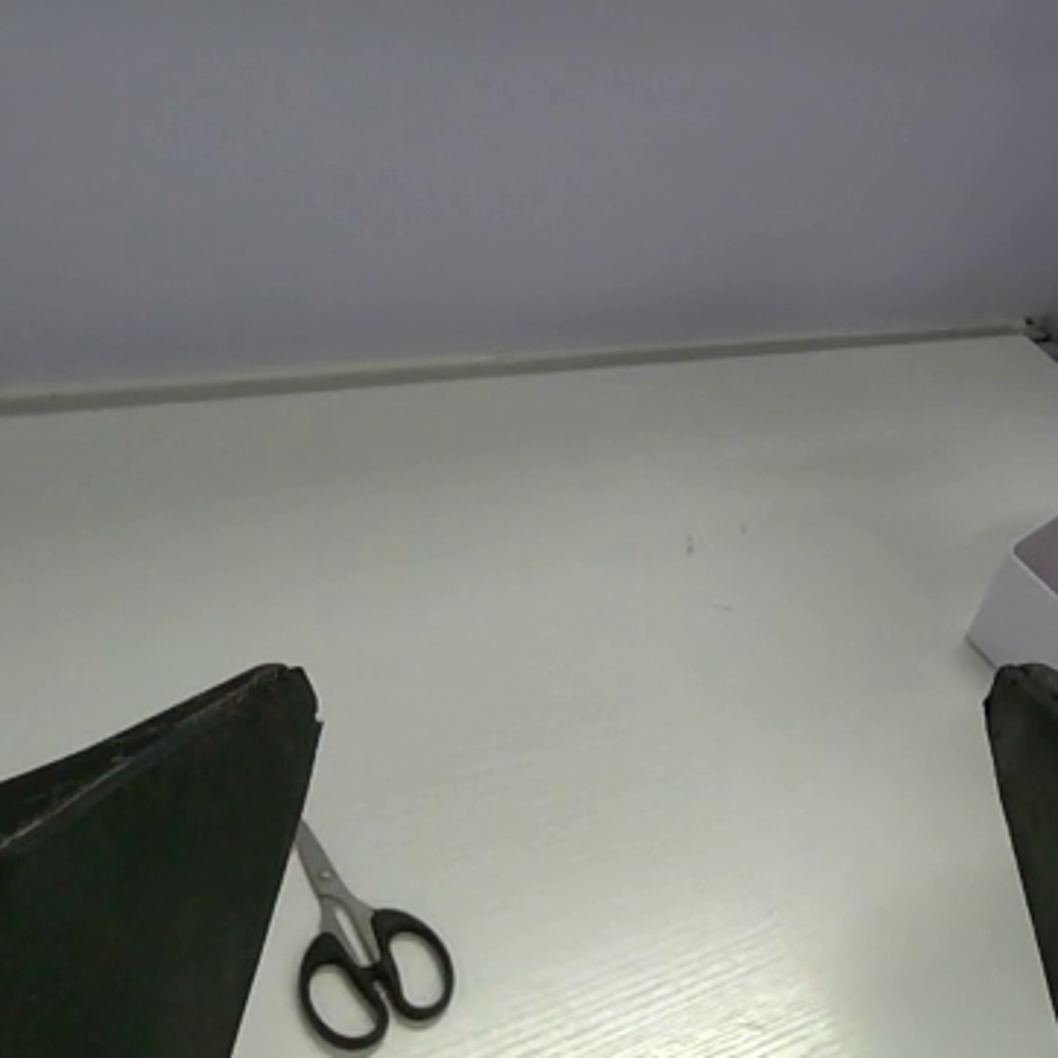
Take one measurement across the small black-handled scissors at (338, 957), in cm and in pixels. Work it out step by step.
Real span ≈ 4.5 cm
Edges: (301, 1001), (379, 910)
Span in pixels = √((379 − 301)² + (1001 − 910)²) = 120 px
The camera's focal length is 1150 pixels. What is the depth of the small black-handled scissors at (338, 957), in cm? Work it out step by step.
Depth = focal length × real span / span in pixels = 1150 × 4.5 / 120 = 43.1 cm
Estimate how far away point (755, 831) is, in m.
0.551
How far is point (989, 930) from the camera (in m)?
0.539
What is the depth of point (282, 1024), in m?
0.430
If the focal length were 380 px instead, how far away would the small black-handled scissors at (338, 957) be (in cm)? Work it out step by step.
Depth = focal length × real span / span in pixels = 380 × 4.5 / 120 = 14.2 cm
